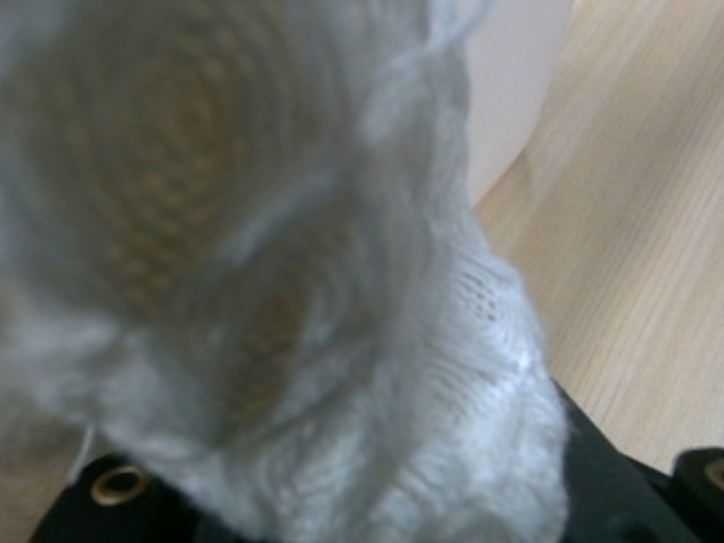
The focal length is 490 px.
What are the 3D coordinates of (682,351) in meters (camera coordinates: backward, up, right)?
(-0.154, -0.024, 0.097)

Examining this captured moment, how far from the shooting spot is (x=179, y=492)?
0.06 m

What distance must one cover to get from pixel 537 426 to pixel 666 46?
0.21 metres

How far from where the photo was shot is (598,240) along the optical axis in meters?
0.18

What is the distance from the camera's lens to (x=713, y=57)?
0.21 m

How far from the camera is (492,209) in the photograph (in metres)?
0.19

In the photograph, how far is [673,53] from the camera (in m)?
0.21

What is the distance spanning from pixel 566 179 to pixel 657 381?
0.256 ft

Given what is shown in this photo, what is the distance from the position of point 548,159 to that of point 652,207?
40 millimetres

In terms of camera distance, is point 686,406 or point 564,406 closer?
point 564,406

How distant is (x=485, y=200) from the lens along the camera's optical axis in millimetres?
190

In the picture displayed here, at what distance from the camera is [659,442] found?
144 millimetres

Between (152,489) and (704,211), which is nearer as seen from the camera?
(152,489)

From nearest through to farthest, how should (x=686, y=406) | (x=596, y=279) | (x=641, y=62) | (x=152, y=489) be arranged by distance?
(x=152, y=489) < (x=686, y=406) < (x=596, y=279) < (x=641, y=62)

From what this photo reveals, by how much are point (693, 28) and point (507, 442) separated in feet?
0.76

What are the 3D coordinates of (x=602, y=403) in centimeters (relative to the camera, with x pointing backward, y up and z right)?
(-15.0, -4.0, 7.2)

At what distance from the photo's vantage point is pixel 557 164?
19.4cm
